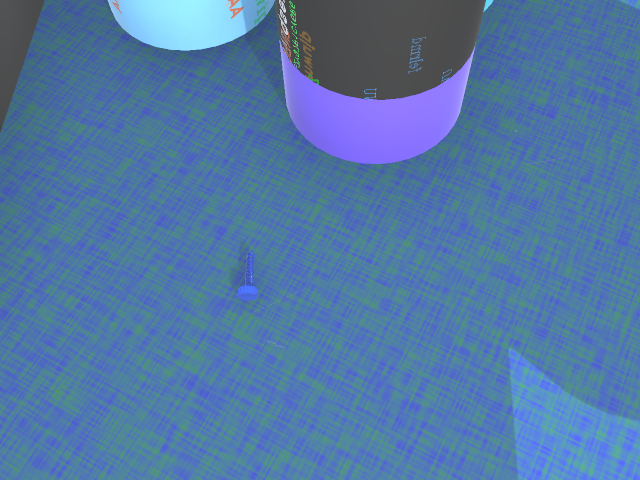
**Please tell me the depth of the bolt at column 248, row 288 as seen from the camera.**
0.252 m.

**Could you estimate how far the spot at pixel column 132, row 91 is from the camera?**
0.307 m.

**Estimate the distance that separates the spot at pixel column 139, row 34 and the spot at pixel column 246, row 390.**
0.166 m.

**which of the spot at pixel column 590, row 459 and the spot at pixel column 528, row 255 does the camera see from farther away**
The spot at pixel column 528, row 255.

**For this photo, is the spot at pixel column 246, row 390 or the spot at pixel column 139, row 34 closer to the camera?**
The spot at pixel column 246, row 390.

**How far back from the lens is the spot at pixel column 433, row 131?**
0.278 m.

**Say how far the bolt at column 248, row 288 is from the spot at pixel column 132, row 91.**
0.113 m.

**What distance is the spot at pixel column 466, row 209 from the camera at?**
0.274 m.

